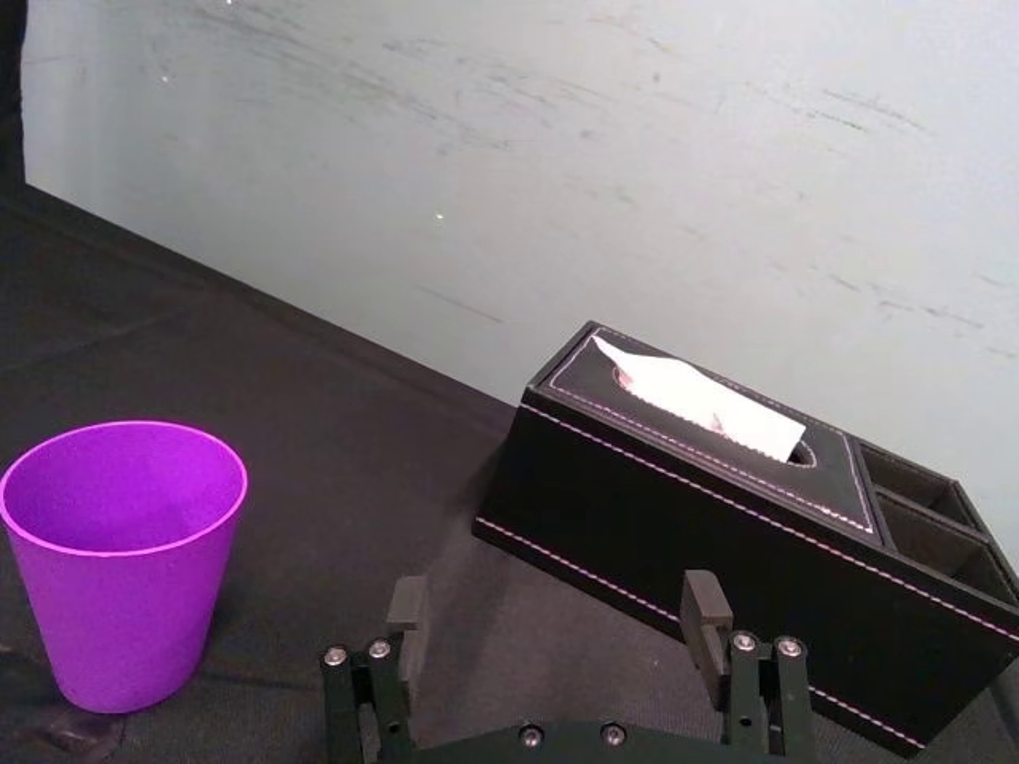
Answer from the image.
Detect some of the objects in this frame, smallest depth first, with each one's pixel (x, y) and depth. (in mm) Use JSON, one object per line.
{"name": "purple plastic cup", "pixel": [120, 534], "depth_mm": 222}
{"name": "black leather tissue box", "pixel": [905, 605], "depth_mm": 268}
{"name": "white tissue", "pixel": [672, 385], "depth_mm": 337}

